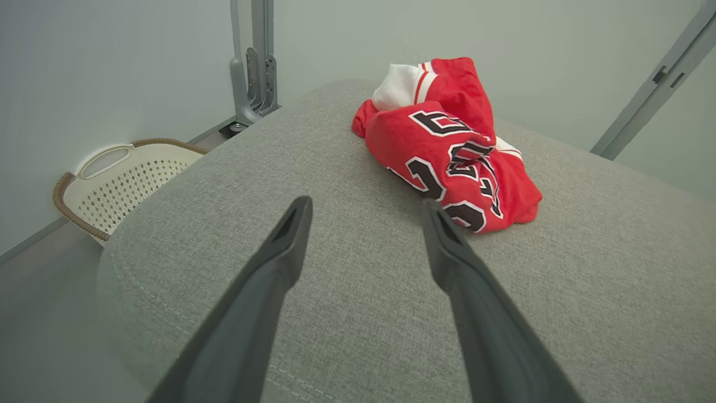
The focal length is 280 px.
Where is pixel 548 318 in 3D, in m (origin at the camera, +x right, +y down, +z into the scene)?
(0.139, 0.090, 0.192)

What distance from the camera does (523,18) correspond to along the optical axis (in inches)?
19.55

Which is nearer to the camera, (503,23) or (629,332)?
(629,332)

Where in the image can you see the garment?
[453, 151]

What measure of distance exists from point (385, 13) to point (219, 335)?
0.63 meters

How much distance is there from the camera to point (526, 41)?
51.8cm

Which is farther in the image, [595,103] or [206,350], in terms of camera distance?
[595,103]

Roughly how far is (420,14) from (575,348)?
57.9cm

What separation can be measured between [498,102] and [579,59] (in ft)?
0.53

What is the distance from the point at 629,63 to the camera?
49.7 centimetres

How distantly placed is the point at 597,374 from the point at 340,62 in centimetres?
64.6

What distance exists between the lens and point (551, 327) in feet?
0.62

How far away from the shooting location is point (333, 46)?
605 millimetres

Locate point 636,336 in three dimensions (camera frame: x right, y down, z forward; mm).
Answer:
(218, 111, 197)

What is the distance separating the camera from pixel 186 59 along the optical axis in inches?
22.27

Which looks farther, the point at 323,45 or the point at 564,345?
the point at 323,45

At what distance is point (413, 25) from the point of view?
1.785ft

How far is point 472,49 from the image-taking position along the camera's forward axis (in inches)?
21.54
